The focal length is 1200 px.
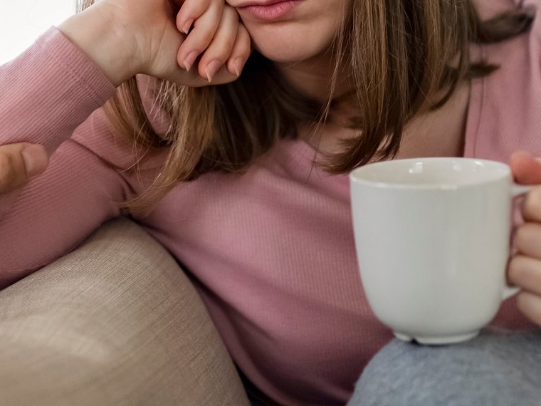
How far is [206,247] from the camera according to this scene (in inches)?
44.5

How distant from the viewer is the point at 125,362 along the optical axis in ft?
2.61

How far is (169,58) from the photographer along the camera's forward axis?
1054mm

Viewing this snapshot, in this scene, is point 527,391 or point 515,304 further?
point 515,304

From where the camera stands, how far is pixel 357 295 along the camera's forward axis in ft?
3.62

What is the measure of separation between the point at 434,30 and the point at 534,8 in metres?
0.14

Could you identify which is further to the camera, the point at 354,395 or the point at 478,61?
the point at 478,61

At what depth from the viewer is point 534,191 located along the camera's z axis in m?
0.81

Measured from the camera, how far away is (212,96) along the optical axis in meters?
1.13

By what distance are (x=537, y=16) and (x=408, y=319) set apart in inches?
18.9

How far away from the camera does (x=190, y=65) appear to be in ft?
3.50

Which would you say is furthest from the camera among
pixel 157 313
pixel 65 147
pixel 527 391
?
pixel 65 147

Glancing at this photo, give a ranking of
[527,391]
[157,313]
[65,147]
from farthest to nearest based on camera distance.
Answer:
[65,147] → [157,313] → [527,391]

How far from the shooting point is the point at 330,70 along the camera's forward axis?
117 centimetres

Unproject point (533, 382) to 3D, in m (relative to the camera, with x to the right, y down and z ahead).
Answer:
(0.16, 0.11, 0.77)

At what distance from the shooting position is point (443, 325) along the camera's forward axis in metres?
0.78

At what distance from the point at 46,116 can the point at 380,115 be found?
301 mm

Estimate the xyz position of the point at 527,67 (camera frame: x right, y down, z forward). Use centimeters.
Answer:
(23, -13, 114)

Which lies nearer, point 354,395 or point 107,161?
point 354,395

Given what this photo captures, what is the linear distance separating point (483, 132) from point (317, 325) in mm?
232

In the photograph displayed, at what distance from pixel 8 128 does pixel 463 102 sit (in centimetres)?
44

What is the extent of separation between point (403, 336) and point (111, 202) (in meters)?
0.40

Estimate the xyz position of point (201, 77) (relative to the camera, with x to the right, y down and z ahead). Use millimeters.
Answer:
(-62, -113, 1077)
